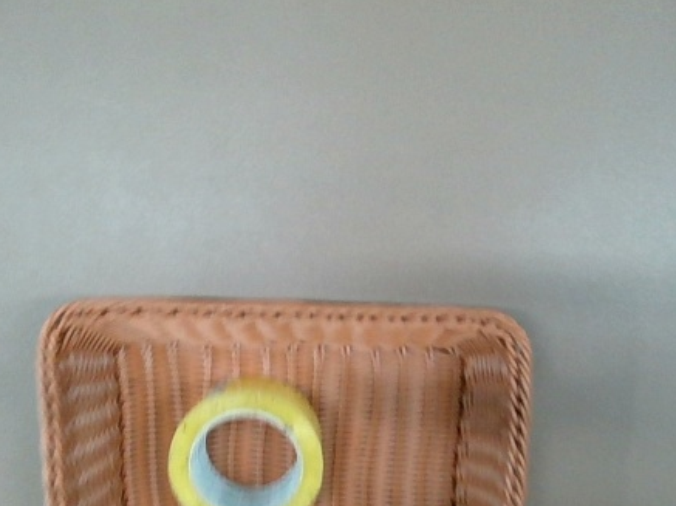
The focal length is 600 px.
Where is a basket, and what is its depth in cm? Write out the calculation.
Pixel: (308, 314)
Edge pixels: (44, 461), (526, 468)
Size in the image = √((526 − 44)² + (468 − 461)²) = 482 px
Real size ≈ 34.5 cm
Depth = focal length × real size / size in the image = 600 × 34.5 / 482 = 42.9 cm
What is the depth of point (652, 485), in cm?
50.6
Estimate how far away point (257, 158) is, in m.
0.455
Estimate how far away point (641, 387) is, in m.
0.493
